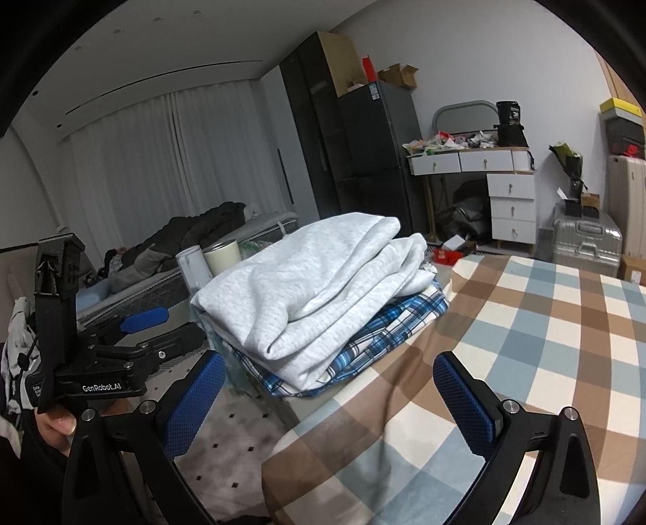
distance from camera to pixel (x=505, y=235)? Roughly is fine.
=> The depth is 1.3 m.
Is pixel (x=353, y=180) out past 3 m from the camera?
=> no
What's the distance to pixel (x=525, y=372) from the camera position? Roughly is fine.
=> Its depth is about 0.2 m.
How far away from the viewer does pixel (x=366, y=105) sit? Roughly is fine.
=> Depth: 1.6 m.
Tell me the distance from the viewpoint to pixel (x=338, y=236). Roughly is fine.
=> The depth is 0.4 m.
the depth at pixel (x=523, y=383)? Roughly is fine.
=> 0.2 m.
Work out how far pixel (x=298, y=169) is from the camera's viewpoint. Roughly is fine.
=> About 2.6 m from the camera.
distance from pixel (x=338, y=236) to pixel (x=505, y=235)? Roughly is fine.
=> Best guess: 1.5 m.
